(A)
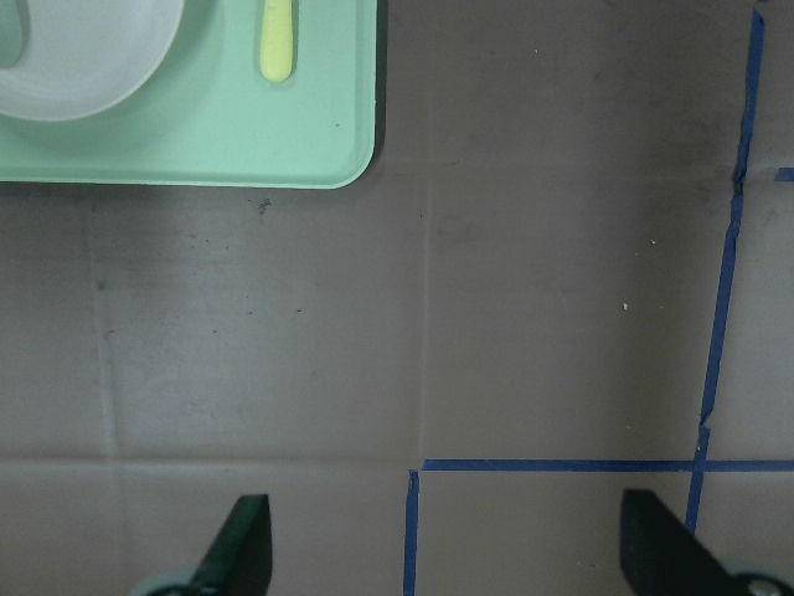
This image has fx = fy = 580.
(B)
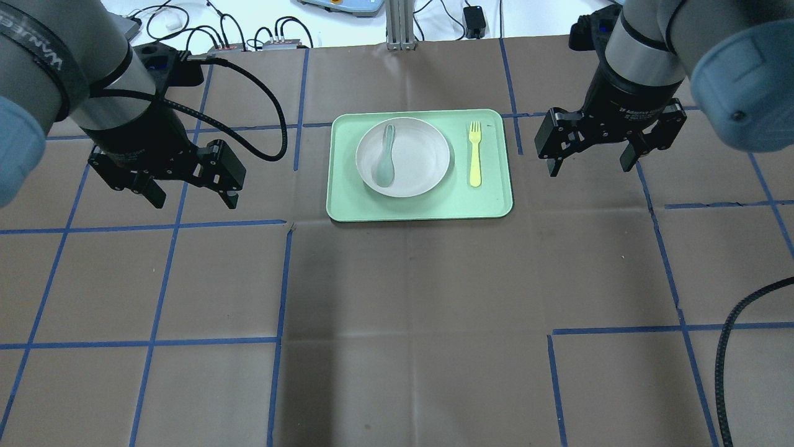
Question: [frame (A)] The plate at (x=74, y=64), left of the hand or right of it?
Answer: Left.

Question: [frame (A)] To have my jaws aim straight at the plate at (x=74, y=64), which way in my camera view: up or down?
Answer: Up.

